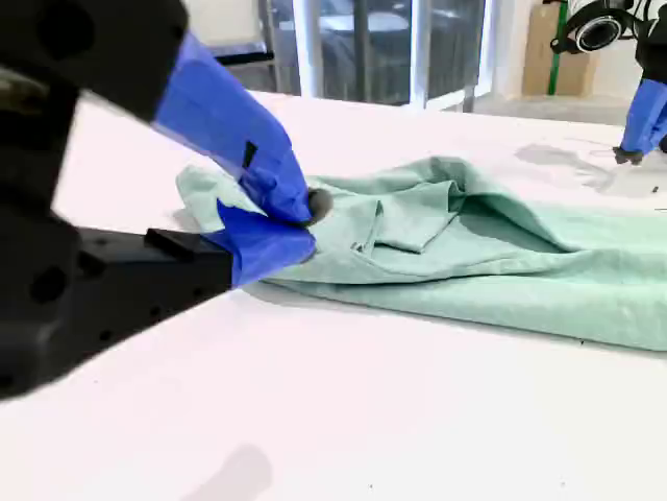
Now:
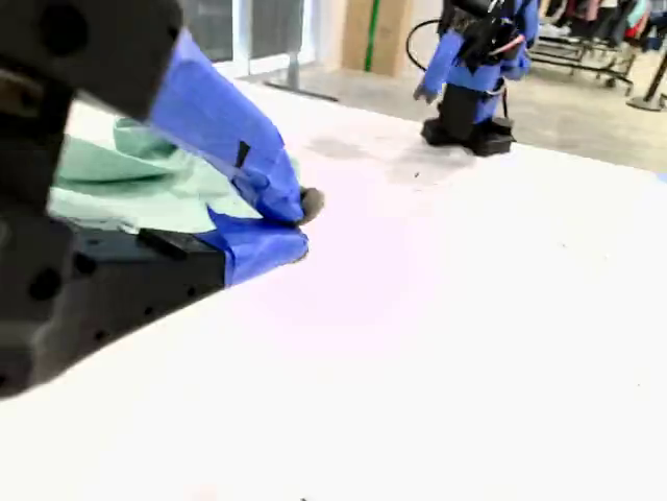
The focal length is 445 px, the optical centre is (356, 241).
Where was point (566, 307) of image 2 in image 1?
out of view
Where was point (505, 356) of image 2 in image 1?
out of view
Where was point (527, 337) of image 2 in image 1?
out of view
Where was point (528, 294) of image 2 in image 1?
out of view
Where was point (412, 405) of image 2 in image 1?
out of view
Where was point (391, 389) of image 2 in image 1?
out of view
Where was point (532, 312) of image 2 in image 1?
out of view
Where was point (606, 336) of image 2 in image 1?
out of view
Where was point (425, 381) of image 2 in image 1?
out of view
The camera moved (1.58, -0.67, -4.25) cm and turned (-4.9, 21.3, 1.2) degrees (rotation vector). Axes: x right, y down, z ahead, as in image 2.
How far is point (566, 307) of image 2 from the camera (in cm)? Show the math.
Same point in image 1: out of view, so can't triangulate
Depth: about 27.6 cm
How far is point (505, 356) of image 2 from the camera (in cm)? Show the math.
Same point in image 1: out of view, so can't triangulate
Depth: about 23.0 cm
